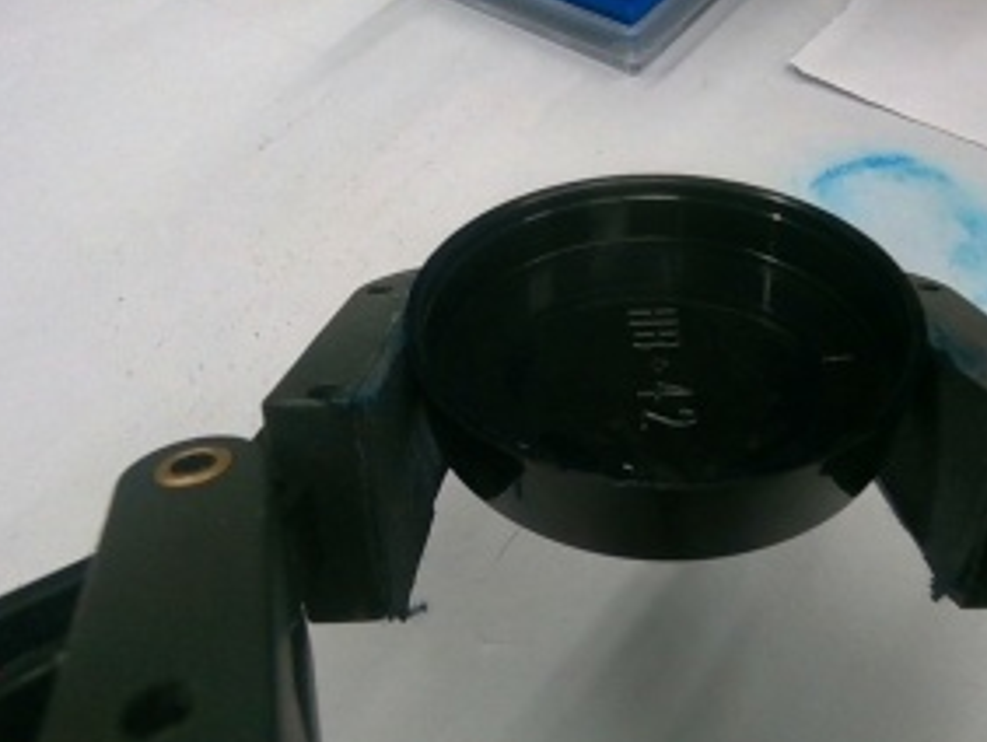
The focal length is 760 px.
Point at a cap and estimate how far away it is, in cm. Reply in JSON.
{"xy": [663, 365], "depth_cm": 10.2}
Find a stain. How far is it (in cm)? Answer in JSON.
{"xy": [922, 218], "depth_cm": 16.9}
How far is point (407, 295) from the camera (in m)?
0.094
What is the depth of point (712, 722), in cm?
12.2
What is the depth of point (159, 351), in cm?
17.5
